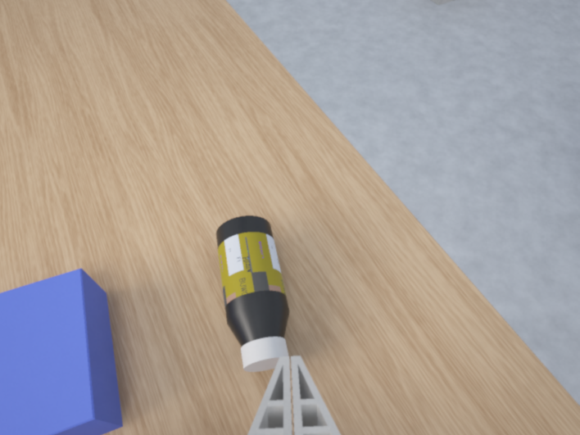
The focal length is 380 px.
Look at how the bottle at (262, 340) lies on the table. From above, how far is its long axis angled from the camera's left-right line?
78°.
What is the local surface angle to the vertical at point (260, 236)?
59°.
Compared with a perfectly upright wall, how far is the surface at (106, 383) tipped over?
0°.
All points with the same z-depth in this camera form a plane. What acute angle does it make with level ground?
34°.
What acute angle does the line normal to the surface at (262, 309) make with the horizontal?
66°.
